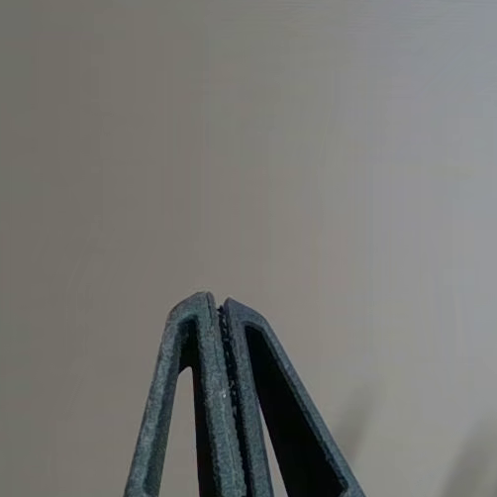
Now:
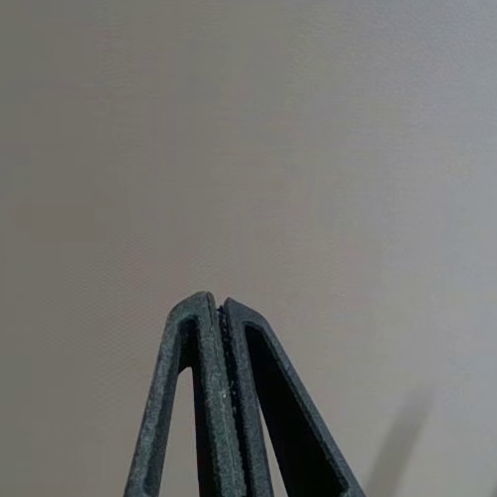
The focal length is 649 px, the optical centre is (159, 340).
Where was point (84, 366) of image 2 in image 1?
[26, 364]
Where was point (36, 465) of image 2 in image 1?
out of view
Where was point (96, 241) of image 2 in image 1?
[30, 238]
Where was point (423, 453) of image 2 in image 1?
[370, 452]
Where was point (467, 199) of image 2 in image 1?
[398, 197]
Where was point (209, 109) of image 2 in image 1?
[135, 107]
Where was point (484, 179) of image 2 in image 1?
[414, 178]
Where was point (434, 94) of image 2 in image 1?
[358, 93]
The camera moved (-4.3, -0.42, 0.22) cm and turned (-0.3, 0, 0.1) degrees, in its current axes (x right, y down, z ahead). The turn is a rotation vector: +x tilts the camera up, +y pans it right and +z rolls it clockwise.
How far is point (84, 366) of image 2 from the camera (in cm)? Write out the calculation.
Match in image 1: (26, 364)
Lens distortion: small
Corrected for the turn = (26, 364) rotated by (0.3, 0, -0.1) degrees = (26, 361)
Parallax in x = 26 − 84 = -58 px
Pixels from centre = 26 − 159 = -133 px
Depth = (focal length × move right − pixels from centre × move ahead) ÷ parallax = (649 × (-4.3) − (-133) × 0.22) ÷ (-58) = (-2790.7 − (-29.26)) ÷ (-58) = -2761.44 ÷ (-58) = 47.6 cm
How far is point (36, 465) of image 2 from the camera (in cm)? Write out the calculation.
Match in image 1: out of view, so can't triangulate
Depth by eye ≈ 53.1 cm
